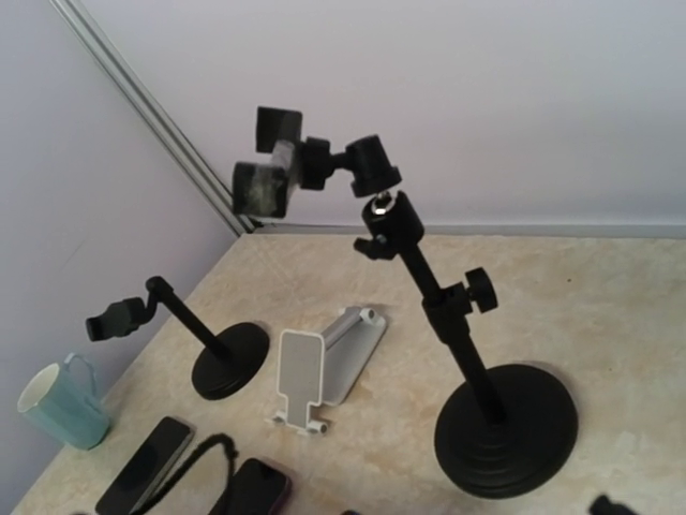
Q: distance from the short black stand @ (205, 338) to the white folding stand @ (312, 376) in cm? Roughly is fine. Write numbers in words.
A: Nineteen centimetres
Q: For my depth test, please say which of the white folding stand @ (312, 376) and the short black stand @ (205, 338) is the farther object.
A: The short black stand
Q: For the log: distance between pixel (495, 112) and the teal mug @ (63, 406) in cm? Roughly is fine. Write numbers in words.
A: Sixty-three centimetres
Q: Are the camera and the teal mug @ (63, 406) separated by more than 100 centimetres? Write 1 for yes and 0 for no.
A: 0
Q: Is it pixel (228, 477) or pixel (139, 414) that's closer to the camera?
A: Pixel (228, 477)
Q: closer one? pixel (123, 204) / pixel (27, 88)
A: Pixel (27, 88)
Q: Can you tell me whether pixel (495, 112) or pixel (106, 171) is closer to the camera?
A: Pixel (495, 112)
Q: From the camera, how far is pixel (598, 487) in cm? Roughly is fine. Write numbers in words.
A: Thirty-three centimetres
